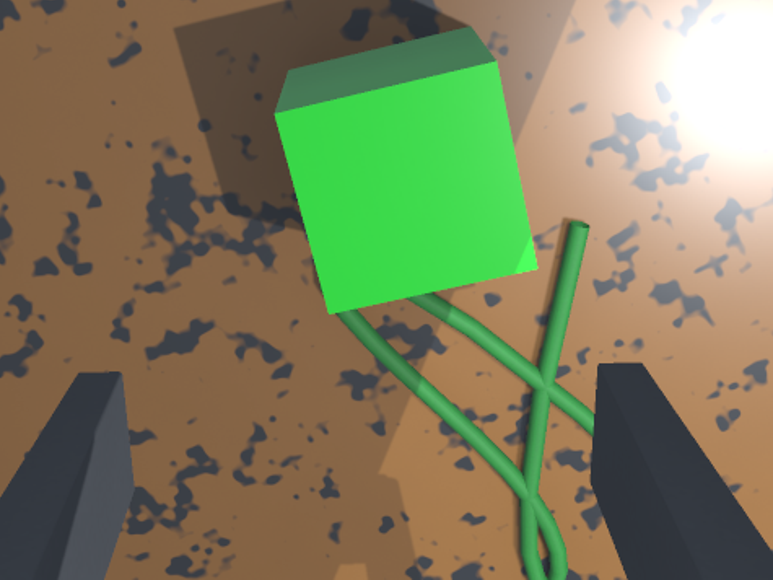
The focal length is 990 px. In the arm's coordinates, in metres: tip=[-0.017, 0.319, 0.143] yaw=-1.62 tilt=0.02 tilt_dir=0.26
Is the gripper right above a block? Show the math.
Block: at (406, 170)
Going straight down, the gripper lands at: (357, 162)
Error right in the image ≈ 0.011 m
Error up in the image ≈ -0.002 m
Image right, in the arm's axes = (cos(yaw), sin(yaw)) = (cos(-1.62), sin(-1.62)) = (-0.049, -0.999)
Image up, in the arm's axes = (-sin(yaw), cos(yaw)) = (0.999, -0.049)
Move = error right * image right + error up * image up = 0.011 * (-0.049, -0.999) + (-0.002) * (0.999, -0.049) = (-0.003, -0.011) m
Goal = tip + move = (-0.017, 0.319) + (-0.003, -0.011) = (-0.020, 0.308) m
Distance to move = sqrt((-0.003)^2 + (-0.011)^2) = 0.011 m
Lined up (within 0.02 m)? 0.011 < 0.02, so yes
